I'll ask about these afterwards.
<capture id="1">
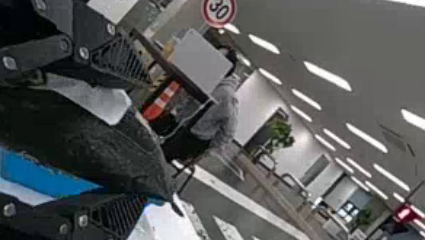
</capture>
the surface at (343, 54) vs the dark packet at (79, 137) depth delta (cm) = 424
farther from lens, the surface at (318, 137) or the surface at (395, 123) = surface at (318, 137)
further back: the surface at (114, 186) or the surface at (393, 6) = surface at (393, 6)
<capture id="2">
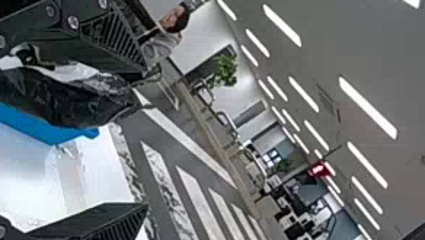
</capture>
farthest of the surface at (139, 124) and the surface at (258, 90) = surface at (258, 90)
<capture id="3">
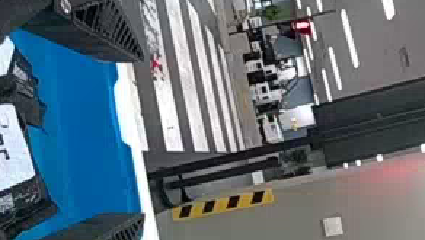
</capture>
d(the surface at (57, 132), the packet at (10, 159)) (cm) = 12
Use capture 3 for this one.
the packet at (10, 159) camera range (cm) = 28
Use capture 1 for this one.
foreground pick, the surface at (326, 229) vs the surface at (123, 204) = surface at (123, 204)
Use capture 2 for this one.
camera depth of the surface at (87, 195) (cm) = 59
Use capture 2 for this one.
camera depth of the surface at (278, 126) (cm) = 784
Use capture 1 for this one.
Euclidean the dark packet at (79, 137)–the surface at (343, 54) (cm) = 478
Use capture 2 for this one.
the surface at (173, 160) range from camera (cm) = 419
